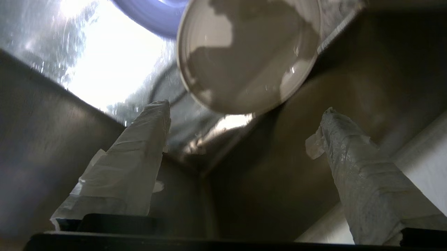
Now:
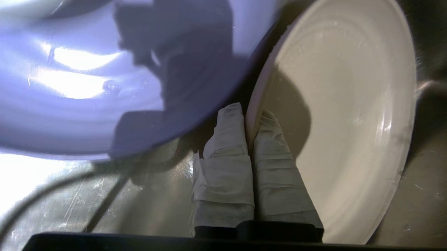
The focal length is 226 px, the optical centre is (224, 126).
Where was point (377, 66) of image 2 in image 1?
out of view
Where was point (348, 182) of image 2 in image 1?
[285, 58]
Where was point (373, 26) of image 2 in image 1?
out of view
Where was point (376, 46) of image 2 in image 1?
out of view
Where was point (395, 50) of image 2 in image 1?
out of view
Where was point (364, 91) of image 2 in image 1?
out of view
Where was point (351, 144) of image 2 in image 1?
[289, 32]
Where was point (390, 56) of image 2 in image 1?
out of view
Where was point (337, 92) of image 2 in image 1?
out of view
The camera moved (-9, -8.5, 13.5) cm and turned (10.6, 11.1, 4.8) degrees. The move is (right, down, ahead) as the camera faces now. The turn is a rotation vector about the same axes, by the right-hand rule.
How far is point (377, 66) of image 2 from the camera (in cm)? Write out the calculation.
Same point in image 1: out of view, so can't triangulate
Depth: about 16.9 cm
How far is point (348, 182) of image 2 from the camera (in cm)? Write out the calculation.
Same point in image 1: (285, 58)
Lens distortion: small
With the camera's turn undone = (285, 58) rotated by (-10.6, -11.1, -4.8) degrees = (235, 100)
Parallax in x = 235 - 348 = -113 px
Pixels from centre = 235 - 224 = 11 px
Depth = (focal length * move right - pixels from centre * move ahead) / parallax = (226 * (-9) - 11 * 13.5) / (-113) = (-2034 - 148.5) / (-113) = -2182.5 / (-113) = 19.3 cm
